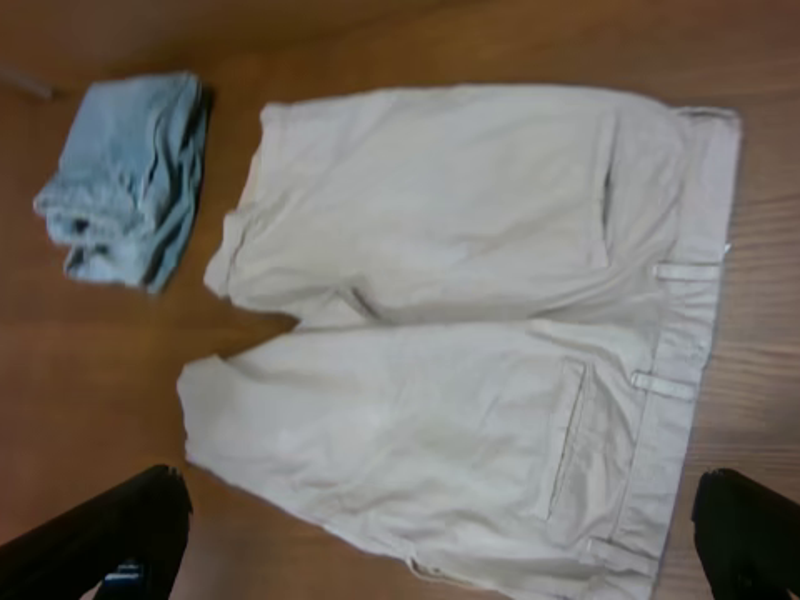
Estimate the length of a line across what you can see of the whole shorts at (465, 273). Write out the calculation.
Physical size: about 47.2 cm
Opposite edges: (399, 559), (509, 85)
Size in the image = sqrt((509 - 399)^2 + (559 - 85)^2) = 487 px
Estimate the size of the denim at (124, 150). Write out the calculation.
Physical size: about 28.1 cm
Opposite edges: (103, 281), (137, 77)
Size in the image = sqrt((137 - 103)^2 + (281 - 77)^2) = 207 px
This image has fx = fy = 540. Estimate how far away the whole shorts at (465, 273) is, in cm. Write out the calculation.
Distance from the camera = focal length * physical size / size in the image = 540 * 47.2 / 487 = 52.3 cm
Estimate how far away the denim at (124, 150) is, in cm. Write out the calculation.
Distance from the camera = focal length * physical size / size in the image = 540 * 28.1 / 207 = 73.3 cm
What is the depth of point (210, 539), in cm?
61.6
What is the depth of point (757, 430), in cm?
42.0
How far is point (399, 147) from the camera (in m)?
0.600
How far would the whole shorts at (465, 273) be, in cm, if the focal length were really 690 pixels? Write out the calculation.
Distance from the camera = focal length * physical size / size in the image = 690 * 47.2 / 487 = 66.9 cm
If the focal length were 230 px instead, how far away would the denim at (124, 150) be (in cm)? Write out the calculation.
Distance from the camera = focal length * physical size / size in the image = 230 * 28.1 / 207 = 31.2 cm
